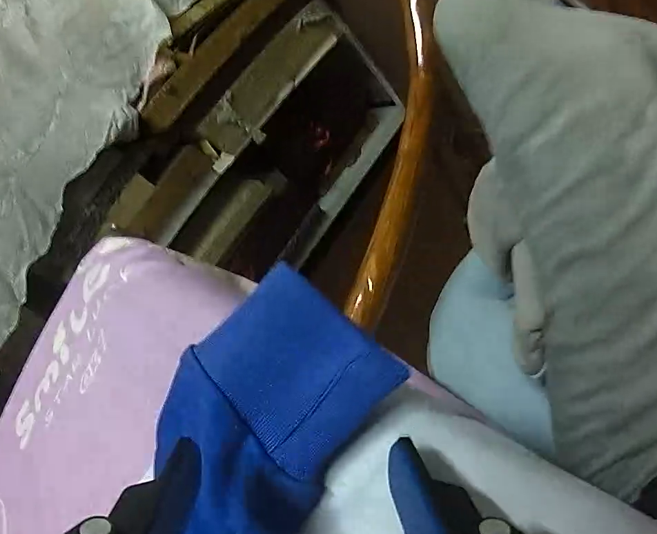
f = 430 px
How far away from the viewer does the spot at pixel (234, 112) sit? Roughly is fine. Depth: 108 cm.
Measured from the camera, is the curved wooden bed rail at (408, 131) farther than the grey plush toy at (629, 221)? Yes
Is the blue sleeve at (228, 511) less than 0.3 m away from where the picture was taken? Yes
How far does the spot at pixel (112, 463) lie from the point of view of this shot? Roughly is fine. Looks like 22 cm.
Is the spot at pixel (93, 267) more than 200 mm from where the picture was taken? Yes
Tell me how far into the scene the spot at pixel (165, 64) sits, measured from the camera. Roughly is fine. Looks like 95 cm.
